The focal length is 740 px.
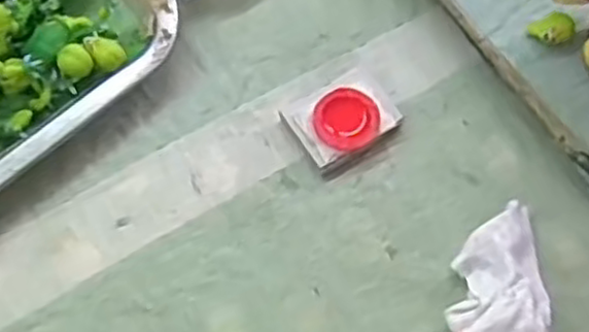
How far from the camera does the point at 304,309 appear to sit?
34.1cm

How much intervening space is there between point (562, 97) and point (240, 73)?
0.164 meters

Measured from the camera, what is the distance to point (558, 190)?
36.5 centimetres

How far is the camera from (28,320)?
33.7 centimetres

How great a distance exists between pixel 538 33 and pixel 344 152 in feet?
0.397

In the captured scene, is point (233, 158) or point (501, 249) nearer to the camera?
point (501, 249)

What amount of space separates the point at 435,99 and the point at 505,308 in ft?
0.372

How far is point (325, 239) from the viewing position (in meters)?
0.353

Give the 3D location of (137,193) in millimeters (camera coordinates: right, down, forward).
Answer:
(-76, 13, 357)

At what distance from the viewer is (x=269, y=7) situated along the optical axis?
396mm

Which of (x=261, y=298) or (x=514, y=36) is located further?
(x=514, y=36)

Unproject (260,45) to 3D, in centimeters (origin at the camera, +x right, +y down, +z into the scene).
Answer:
(-1.8, -6.3, 38.9)

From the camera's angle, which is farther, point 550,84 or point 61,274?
point 550,84

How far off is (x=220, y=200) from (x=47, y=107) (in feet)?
0.314

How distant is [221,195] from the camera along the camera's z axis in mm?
357

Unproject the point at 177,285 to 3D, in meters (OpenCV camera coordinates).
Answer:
(-0.055, 0.055, 0.343)

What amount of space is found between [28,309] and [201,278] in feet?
0.264

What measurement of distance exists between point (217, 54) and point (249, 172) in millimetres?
68

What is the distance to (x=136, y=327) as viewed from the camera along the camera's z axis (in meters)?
0.336

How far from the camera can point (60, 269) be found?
34.4cm

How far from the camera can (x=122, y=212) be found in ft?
1.160
